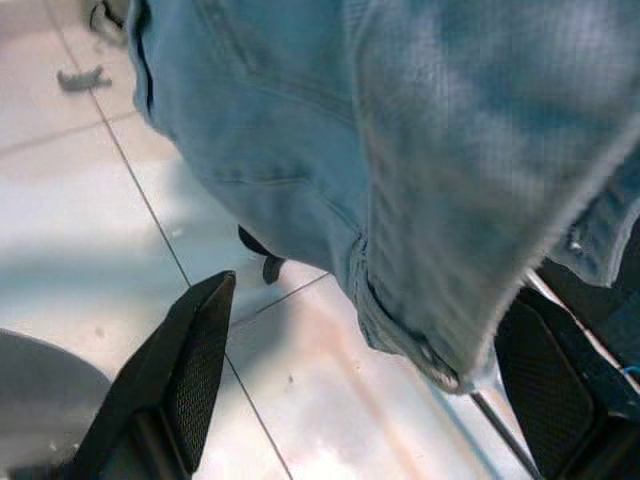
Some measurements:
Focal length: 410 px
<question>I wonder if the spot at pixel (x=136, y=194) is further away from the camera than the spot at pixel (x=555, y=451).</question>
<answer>yes</answer>
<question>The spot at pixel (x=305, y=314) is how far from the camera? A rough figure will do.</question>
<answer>Depth: 746 mm.</answer>
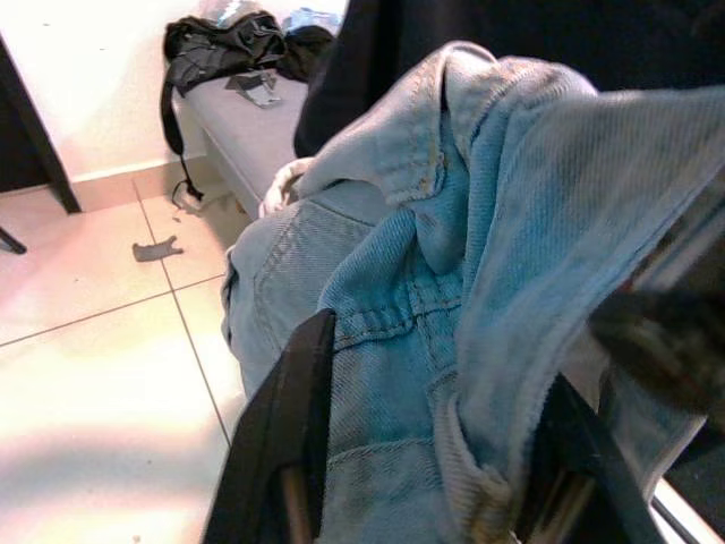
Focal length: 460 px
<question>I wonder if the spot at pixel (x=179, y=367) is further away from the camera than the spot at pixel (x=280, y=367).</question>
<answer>yes</answer>
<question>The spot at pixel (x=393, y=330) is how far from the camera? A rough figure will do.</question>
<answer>Depth: 122 mm.</answer>
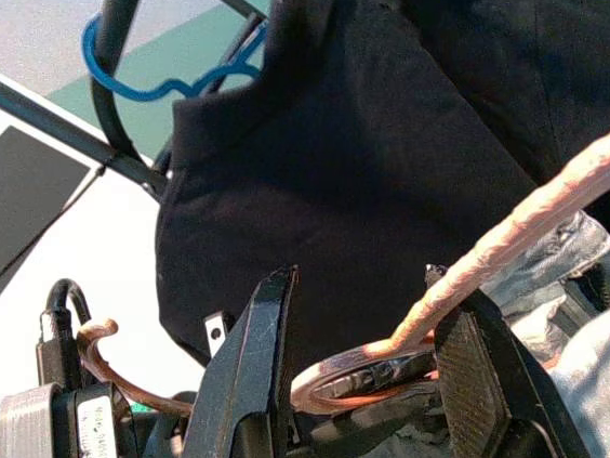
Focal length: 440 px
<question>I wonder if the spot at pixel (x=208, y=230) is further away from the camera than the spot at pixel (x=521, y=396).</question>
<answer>yes</answer>
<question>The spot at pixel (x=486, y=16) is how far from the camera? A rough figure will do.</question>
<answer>Depth: 263 mm.</answer>
